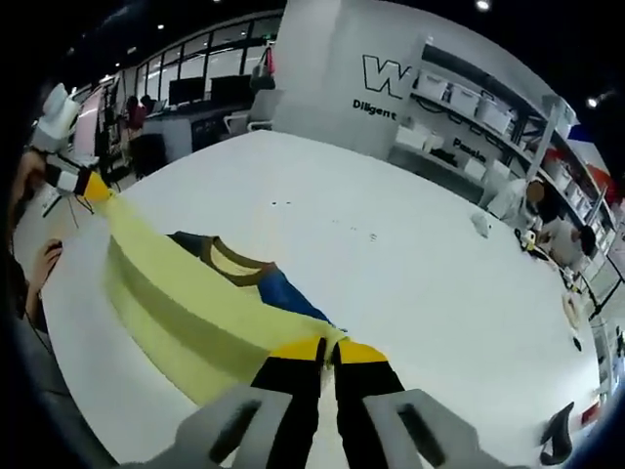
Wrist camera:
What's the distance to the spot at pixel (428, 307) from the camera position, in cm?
30.9 cm
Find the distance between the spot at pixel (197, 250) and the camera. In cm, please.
29.7 cm
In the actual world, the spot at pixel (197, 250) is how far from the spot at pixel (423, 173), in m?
2.403 m
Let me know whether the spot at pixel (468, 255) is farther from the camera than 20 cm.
yes
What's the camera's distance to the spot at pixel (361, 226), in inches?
17.3 in
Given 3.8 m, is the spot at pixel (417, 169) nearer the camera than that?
yes
